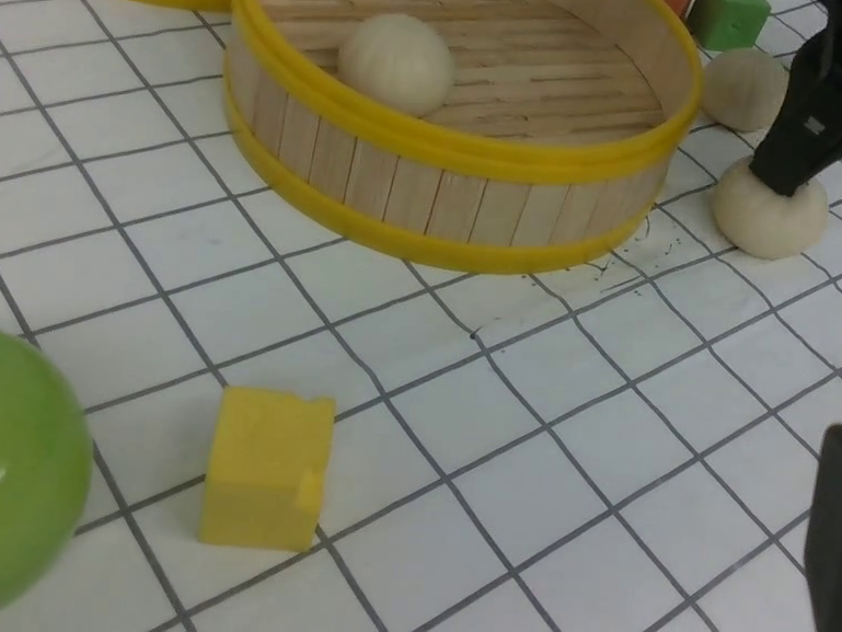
Prompt: Is the breadth of the yellow cube smaller than 5 cm? Return a boolean.
Response: True

Prompt: The yellow cube: how long? Answer in cm. Just the number.
Response: 4.7

Prompt: What depth would a depth sensor at the camera report for the yellow cube? Answer in cm. Just the number.
Response: 28.8

Prompt: From the camera, how far is the green block? Answer in cm. Just the number.
Response: 61.8

